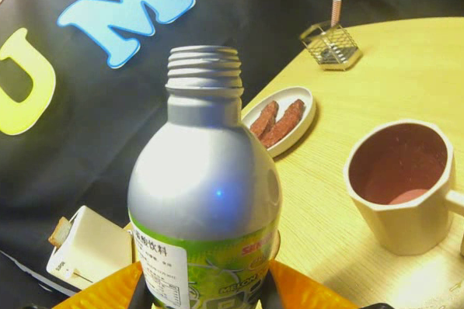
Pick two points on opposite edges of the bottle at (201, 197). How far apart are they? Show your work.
Actual size ≈ 5.8 cm
Endpoints: (127, 197), (280, 197)
Size in pixels = 280 − 127 = 153 px
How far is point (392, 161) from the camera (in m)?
0.178
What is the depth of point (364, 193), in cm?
17.3
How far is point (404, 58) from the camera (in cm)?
34.7
